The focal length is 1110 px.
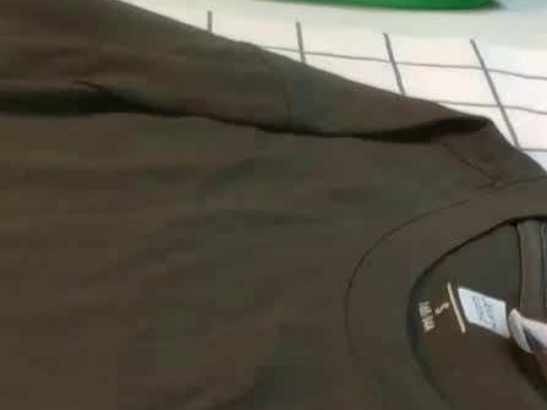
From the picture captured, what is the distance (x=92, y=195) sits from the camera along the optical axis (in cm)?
42.9

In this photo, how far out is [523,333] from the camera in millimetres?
379

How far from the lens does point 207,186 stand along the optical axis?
0.45 metres

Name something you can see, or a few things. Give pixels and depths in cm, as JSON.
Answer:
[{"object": "collar", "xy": [386, 280], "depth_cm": 40.3}]

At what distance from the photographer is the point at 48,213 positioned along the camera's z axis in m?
0.41

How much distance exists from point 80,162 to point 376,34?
0.722ft

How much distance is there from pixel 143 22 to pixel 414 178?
0.541ft

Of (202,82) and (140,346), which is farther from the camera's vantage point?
(202,82)

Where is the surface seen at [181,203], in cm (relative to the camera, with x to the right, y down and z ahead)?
(-3.6, 0.0, 43.3)

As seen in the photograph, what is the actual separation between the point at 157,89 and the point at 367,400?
0.682ft

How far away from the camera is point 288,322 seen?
37.4cm

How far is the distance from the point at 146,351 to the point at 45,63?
0.19m

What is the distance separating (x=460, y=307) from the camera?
1.286ft

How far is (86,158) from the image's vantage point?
45.1 cm

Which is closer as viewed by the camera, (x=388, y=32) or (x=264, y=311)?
(x=264, y=311)

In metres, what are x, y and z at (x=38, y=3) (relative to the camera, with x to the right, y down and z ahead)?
(-0.113, -0.097, 0.539)

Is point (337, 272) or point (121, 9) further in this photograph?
point (121, 9)

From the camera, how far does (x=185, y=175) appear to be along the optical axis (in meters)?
0.45
